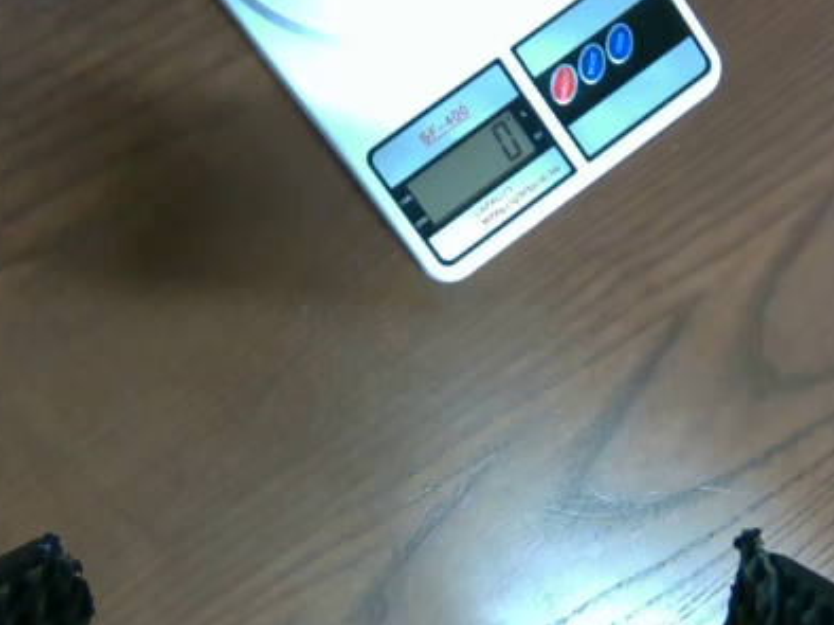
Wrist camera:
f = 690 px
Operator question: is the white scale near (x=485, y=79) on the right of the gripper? yes
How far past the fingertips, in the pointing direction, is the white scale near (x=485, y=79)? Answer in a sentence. The approach depth from the fingertips to the white scale near (x=485, y=79) is about 22.2 cm.
